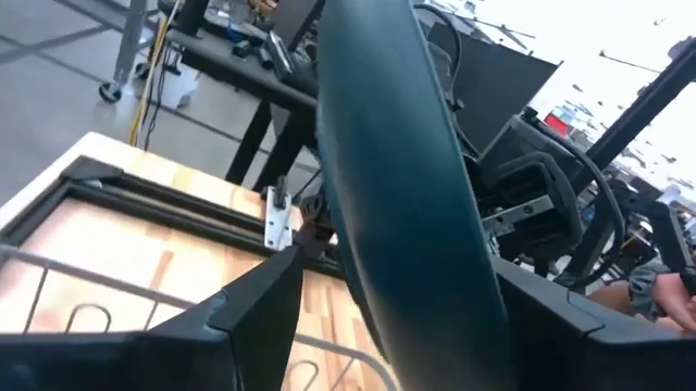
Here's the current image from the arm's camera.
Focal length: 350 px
(1) Which is the far one, the spot at (184, 178) or the spot at (83, 63)?
Solution: The spot at (83, 63)
(2) Distance from camera to the spot at (109, 179): does it exceed 16 inches? (yes/no)
Solution: Yes
(3) The spot at (574, 73) and the spot at (299, 83): which of them is farther from the lens?
Solution: The spot at (574, 73)
